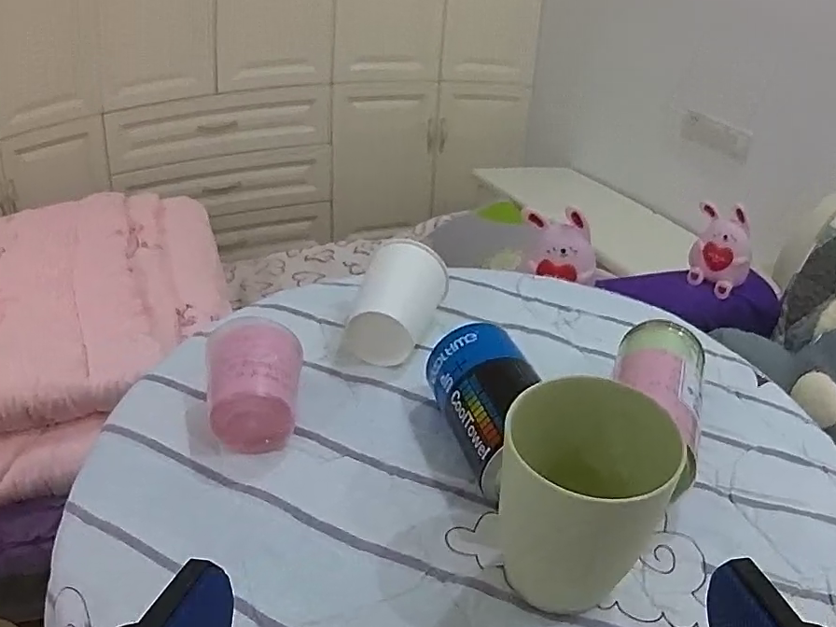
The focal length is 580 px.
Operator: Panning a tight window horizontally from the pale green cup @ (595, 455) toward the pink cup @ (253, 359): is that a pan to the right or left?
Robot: left
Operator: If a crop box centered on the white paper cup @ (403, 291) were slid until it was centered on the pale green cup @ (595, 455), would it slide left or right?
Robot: right
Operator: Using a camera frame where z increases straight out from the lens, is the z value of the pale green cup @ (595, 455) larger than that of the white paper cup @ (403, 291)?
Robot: no
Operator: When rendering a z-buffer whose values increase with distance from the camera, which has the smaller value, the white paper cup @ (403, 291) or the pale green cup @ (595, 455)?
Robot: the pale green cup
